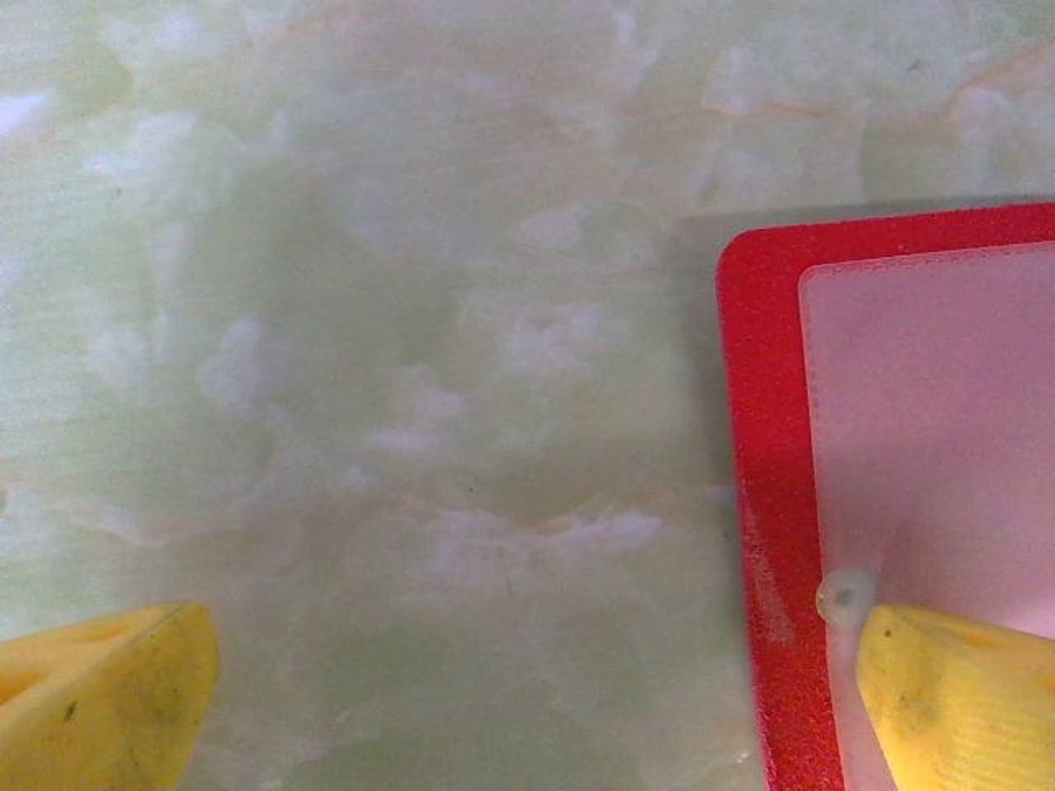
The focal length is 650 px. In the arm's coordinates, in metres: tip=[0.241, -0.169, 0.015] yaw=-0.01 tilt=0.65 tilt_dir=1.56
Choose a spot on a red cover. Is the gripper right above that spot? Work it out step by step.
Red cover: at (764, 264)
Spot straight below the gripper: (535, 593)
Offset right in the picture ~ 0.034 m
Offset up in the picture ~ 0.050 m
Picture right, in the arm's axes = (cos(yaw), sin(yaw)) = (cos(-0.01), sin(-0.01)) = (1.000, -0.010)
Picture up, in the arm's axes = (-sin(yaw), cos(yaw)) = (0.010, 1.000)
Move = offset right * picture right + offset up * picture up = 0.034 * (1.000, -0.010) + 0.050 * (0.010, 1.000) = (0.035, 0.050) m
Target = tip + move = (0.241, -0.169) + (0.035, 0.050) = (0.276, -0.119) m
Length of the move = sqrt(0.035**2 + 0.050**2) = 0.061 m
Lined up (within 0.02 m)? 0.061 >= 0.02, so no
